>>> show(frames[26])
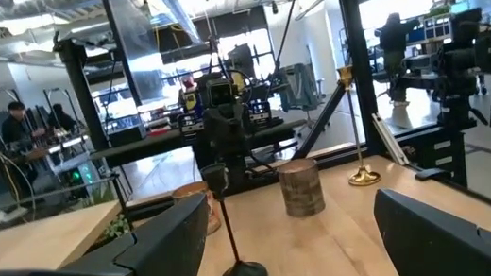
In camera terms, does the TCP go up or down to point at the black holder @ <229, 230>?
down
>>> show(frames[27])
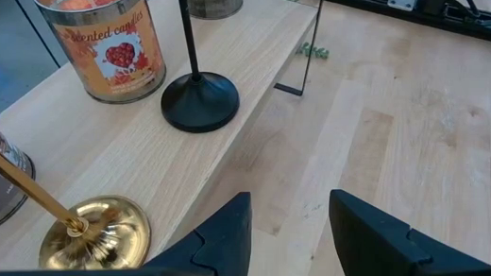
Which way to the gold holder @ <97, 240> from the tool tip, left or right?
left
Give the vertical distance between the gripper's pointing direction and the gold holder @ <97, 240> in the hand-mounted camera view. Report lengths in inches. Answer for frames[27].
down by 2.2
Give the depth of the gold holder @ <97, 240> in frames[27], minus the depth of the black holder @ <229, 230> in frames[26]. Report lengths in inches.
-9.0
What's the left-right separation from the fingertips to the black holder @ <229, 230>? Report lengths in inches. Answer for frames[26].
left by 2.0
